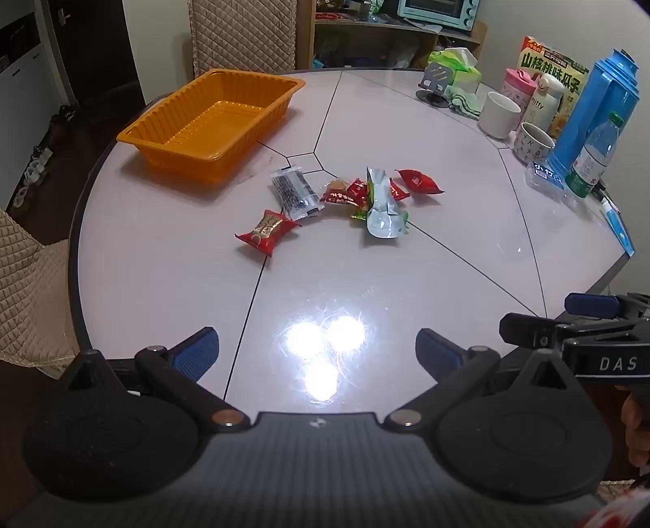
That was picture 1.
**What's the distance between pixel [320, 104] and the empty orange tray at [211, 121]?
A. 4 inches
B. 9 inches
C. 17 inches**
B. 9 inches

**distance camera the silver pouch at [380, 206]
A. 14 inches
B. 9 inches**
A. 14 inches

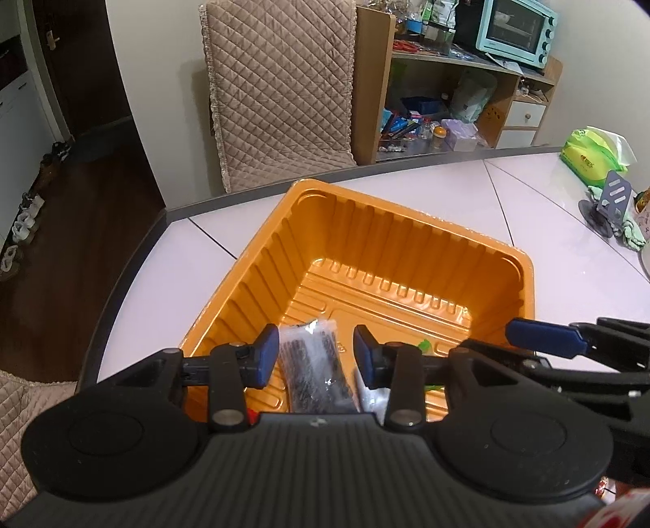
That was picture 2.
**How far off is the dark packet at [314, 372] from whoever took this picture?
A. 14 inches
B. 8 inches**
B. 8 inches

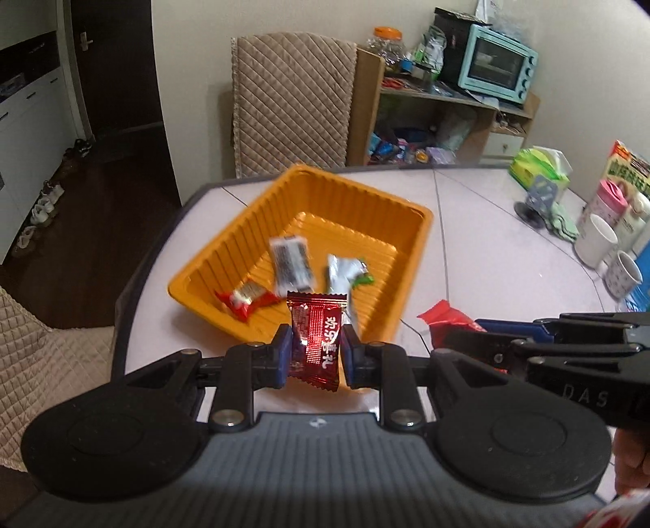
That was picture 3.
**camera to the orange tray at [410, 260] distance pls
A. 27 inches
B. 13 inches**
B. 13 inches

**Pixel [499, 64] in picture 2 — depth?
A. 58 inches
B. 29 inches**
B. 29 inches

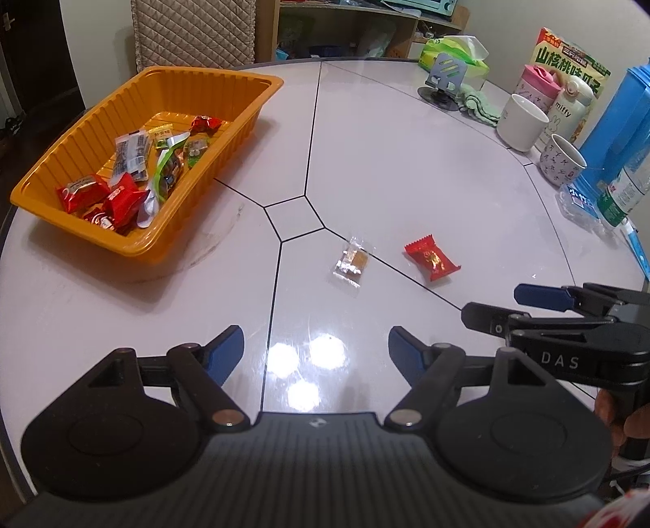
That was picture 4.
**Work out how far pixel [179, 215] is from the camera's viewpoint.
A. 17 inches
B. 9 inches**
B. 9 inches

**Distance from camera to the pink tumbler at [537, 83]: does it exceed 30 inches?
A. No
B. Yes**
A. No

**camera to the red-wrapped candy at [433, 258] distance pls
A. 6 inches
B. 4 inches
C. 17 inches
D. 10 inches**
D. 10 inches

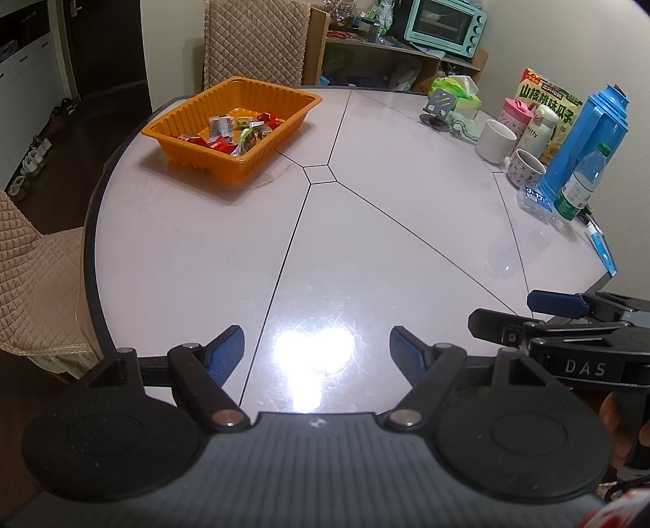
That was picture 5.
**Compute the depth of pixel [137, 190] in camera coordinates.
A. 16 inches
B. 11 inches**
A. 16 inches

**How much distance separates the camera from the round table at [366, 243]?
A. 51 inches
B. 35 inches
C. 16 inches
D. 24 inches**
C. 16 inches

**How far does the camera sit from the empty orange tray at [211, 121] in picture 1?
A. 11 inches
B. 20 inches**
B. 20 inches

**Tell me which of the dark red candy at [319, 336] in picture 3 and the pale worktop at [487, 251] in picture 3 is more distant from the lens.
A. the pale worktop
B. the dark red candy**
A. the pale worktop

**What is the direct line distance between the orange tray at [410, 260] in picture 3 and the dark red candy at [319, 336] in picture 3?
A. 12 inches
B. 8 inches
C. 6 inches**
B. 8 inches

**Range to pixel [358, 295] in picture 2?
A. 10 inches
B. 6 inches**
A. 10 inches

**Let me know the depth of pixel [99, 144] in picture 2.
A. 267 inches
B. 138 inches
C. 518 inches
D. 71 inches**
D. 71 inches

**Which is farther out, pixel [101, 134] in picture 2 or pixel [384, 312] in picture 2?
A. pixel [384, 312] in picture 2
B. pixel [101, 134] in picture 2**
B. pixel [101, 134] in picture 2

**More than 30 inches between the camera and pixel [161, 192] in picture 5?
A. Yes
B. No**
B. No

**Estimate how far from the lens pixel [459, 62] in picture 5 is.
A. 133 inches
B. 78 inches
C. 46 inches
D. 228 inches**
C. 46 inches

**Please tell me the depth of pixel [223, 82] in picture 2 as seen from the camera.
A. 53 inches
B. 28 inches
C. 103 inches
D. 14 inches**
B. 28 inches

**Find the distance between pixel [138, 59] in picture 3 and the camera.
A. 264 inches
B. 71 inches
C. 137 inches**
B. 71 inches

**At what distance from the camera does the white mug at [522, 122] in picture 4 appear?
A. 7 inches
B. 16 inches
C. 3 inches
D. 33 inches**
B. 16 inches

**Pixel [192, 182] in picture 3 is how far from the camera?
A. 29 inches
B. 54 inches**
B. 54 inches

